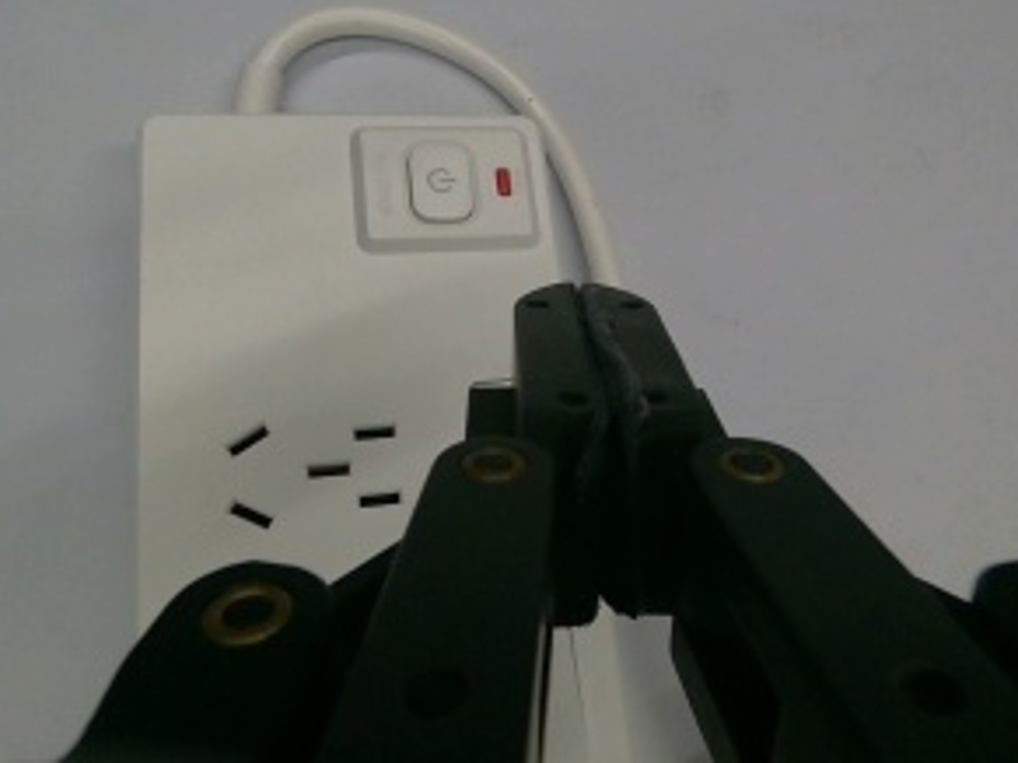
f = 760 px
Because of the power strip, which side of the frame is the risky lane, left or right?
left

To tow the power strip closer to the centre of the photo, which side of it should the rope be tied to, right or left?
right

